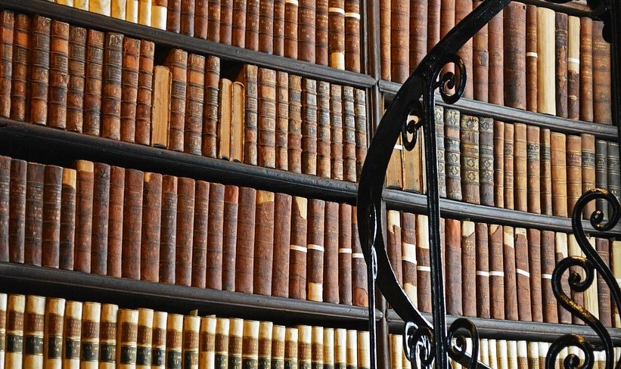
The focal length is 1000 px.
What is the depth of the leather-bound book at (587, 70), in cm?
310.5
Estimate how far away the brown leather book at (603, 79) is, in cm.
312.5
